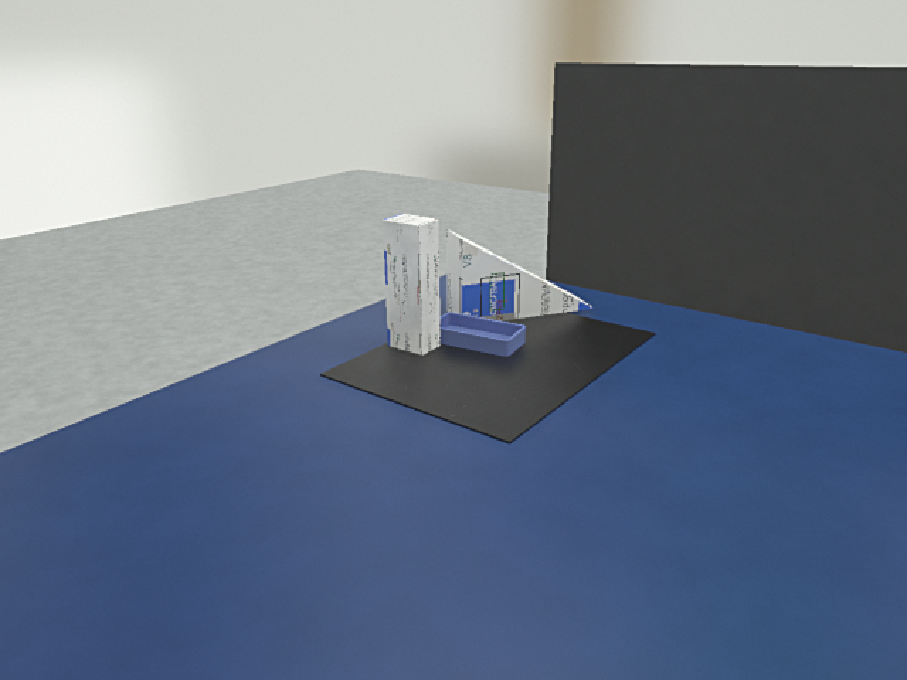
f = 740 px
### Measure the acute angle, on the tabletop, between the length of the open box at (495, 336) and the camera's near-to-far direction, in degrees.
62°

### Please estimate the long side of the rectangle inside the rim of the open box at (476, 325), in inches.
4 inches

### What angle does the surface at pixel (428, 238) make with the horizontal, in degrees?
90°

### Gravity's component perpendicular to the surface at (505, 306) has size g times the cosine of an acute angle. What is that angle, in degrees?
90°

